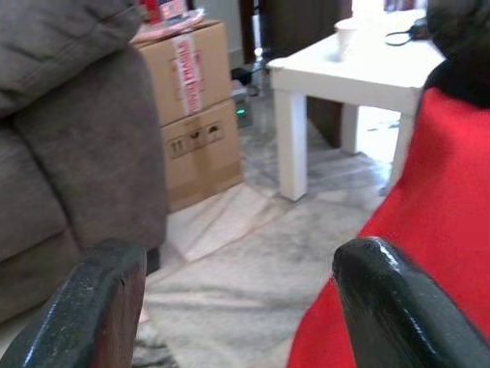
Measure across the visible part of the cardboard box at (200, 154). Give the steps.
Actual span ≈ 21.6 cm
Edges: (195, 115), (207, 197)
Span in the image = √((207 - 195)² + (197 - 115)²) = 83 px
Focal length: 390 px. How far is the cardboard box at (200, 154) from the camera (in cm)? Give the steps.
Distance = focal length × actual span / span in the image = 390 × 21.6 / 83 = 101.5 cm
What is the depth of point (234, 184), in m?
1.060
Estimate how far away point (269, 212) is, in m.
0.954
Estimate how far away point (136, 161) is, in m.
0.686
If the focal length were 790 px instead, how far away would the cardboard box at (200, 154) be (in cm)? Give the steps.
Distance = focal length × actual span / span in the image = 790 × 21.6 / 83 = 205.6 cm
